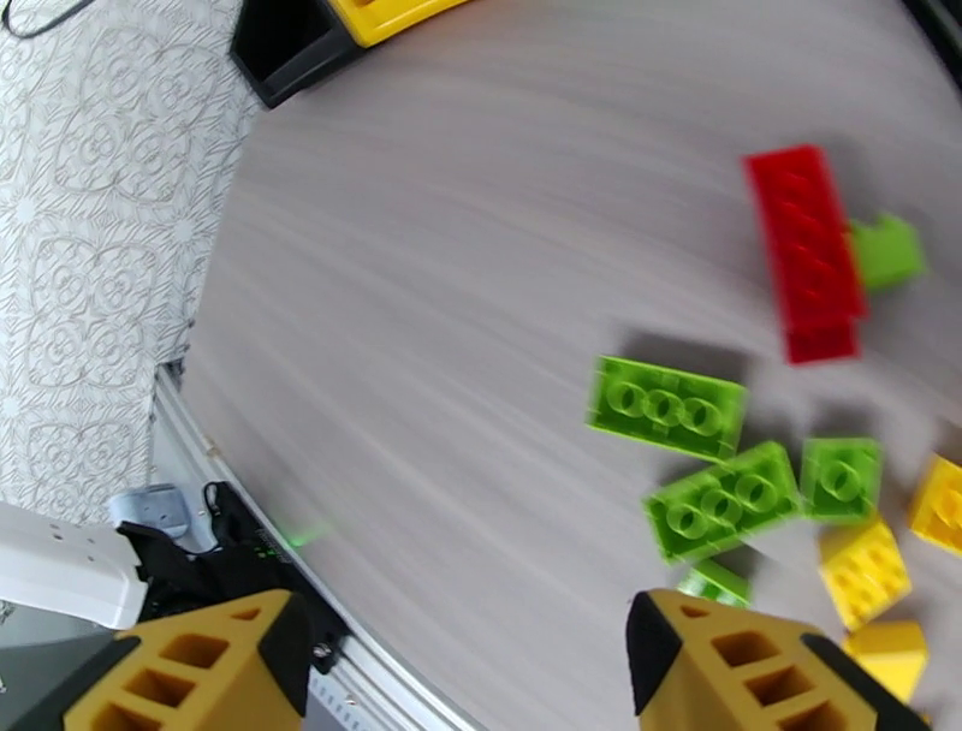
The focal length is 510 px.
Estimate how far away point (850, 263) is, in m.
0.133
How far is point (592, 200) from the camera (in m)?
0.233
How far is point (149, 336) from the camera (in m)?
0.504
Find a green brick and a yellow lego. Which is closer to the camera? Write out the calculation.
Green brick: pixel (676, 409), depth ≈ 19.3 cm
Yellow lego: pixel (863, 566), depth ≈ 13.0 cm
Comparison: 13.0 < 19.3
Closer to the camera: yellow lego
